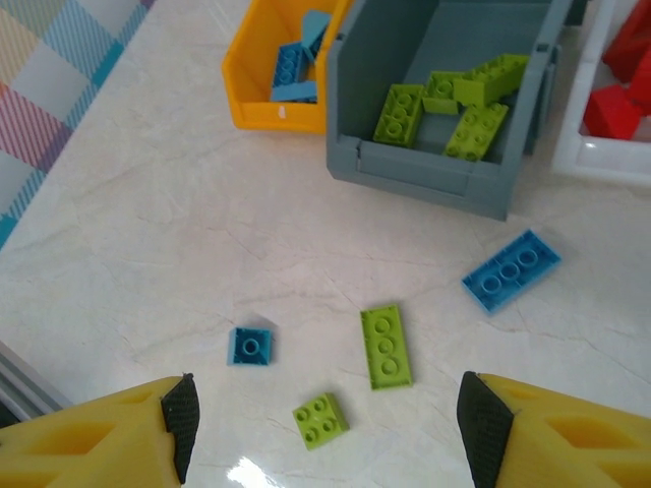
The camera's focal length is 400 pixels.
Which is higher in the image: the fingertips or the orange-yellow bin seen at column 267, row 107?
The orange-yellow bin seen at column 267, row 107 is higher in the image.
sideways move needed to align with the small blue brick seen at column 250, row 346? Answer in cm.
6.4cm left, roughly.
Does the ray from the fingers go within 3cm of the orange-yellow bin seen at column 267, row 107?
nope
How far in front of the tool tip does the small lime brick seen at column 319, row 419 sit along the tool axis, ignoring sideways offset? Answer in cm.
The small lime brick seen at column 319, row 419: 14.7cm.
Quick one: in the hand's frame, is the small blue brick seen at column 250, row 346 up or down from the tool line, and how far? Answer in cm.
The gripper should go 16.3cm down.
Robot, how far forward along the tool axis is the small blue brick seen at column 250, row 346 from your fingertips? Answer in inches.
8.2in forward.
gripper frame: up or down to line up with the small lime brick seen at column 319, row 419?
Move down.
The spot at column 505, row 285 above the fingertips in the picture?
Yep.
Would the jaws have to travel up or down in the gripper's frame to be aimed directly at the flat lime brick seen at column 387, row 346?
Move down.
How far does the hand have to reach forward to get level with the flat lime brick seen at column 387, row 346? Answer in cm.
18.0cm in the pointing direction.
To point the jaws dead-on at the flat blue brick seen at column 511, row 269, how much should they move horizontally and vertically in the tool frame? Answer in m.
It's 0.137m right and 0.072m down.
